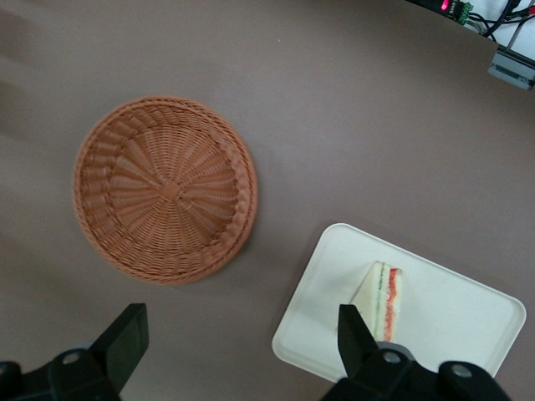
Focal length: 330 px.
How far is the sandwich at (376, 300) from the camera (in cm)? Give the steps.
Actual size ≈ 7.8 cm
Endpoints: (355, 296), (400, 305)
Apparent size = √((400 - 355)² + (305 - 296)²) = 46 px
Distance = focal length · actual size / apparent size = 330 · 7.8 / 46 = 56.0 cm
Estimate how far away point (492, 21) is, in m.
0.518
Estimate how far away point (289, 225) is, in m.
0.553
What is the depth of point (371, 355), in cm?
10.8
